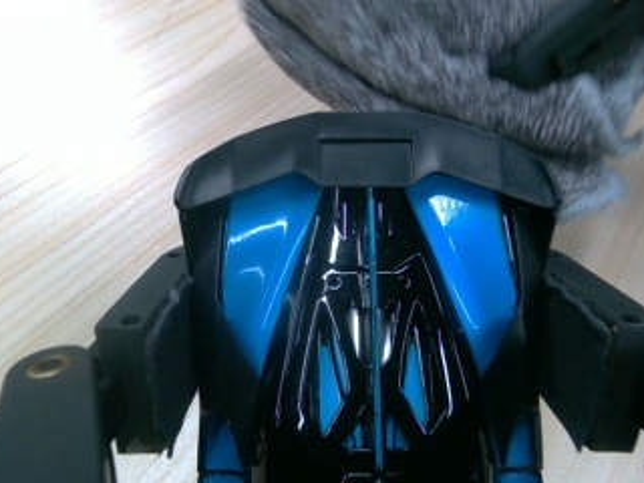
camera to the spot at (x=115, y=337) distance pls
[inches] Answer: 2.5 inches
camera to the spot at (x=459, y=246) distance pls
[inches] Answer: 3.0 inches
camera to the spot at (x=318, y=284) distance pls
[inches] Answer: 3.0 inches
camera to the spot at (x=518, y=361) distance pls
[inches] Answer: 3.0 inches
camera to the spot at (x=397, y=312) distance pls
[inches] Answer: 3.0 inches
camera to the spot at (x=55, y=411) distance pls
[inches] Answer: 2.1 inches
